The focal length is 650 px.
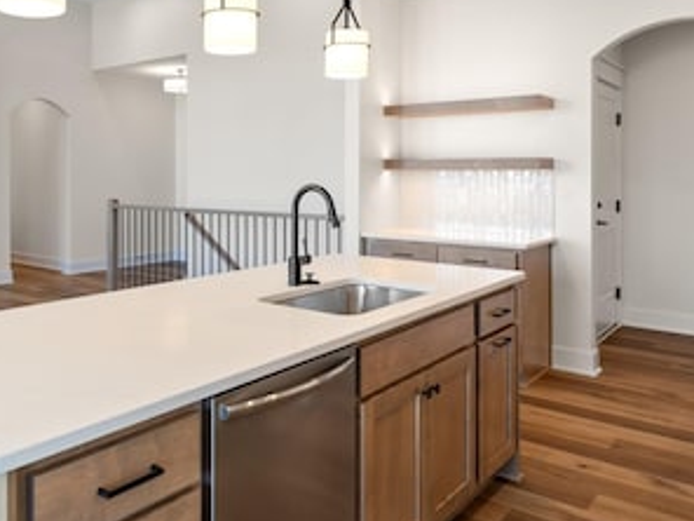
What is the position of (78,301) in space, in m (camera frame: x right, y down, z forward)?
(-0.89, 0.14, 2.07)

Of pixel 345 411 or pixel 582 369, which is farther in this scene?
pixel 582 369

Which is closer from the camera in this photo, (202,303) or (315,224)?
(202,303)

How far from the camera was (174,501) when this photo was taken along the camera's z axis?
135cm

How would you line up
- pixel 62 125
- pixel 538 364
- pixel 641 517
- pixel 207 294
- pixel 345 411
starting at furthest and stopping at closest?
1. pixel 62 125
2. pixel 538 364
3. pixel 641 517
4. pixel 207 294
5. pixel 345 411

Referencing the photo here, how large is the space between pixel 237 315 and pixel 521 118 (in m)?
3.59

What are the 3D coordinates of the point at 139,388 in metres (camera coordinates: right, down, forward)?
(-0.43, 0.26, 1.32)

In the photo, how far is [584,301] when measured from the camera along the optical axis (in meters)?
4.87

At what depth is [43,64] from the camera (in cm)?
702

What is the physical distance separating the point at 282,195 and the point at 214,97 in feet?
4.37

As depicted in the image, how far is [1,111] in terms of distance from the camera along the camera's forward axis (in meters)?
6.63

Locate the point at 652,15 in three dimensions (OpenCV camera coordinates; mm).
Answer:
(1919, -1611, 4529)

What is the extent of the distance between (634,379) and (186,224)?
3.89m

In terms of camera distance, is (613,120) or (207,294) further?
(613,120)

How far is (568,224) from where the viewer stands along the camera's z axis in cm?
490

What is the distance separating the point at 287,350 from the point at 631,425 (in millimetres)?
2896

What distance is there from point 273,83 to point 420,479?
15.4ft

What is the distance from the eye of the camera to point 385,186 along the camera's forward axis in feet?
17.2

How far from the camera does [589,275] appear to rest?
4.87 meters

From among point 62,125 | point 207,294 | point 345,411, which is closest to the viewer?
point 345,411

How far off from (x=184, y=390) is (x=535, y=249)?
3.58 metres

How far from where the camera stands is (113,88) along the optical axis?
804 centimetres

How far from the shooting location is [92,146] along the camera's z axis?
788cm
